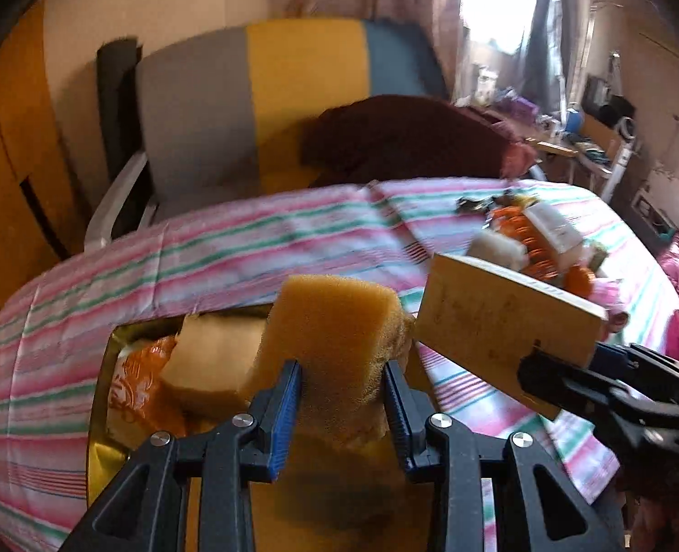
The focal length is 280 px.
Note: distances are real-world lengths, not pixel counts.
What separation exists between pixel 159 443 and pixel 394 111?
79.1 centimetres

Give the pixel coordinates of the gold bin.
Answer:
(102, 434)

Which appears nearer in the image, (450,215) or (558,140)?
(450,215)

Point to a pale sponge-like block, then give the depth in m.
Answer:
[214, 357], 0.182 m

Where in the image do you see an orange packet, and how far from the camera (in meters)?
(137, 384), 0.158 meters

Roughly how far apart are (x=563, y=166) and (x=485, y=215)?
123.9 cm

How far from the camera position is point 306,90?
73.2 centimetres

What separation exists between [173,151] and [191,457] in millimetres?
929

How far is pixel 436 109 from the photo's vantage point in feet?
1.951

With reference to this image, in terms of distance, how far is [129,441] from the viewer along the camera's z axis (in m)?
0.147

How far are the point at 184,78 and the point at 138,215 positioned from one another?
1.638ft

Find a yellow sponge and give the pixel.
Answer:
[332,339]

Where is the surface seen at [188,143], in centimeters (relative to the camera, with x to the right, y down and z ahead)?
(-47.1, -42.3, 71.7)

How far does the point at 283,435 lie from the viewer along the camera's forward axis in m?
0.077

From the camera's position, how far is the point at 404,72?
764mm

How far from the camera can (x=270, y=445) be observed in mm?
68

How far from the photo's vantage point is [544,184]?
1.885ft

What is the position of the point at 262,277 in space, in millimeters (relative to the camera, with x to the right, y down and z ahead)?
(-86, 2, 304)

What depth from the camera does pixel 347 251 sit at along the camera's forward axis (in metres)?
0.334

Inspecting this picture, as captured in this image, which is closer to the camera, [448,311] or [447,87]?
[448,311]

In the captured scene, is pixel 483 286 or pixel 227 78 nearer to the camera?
pixel 483 286
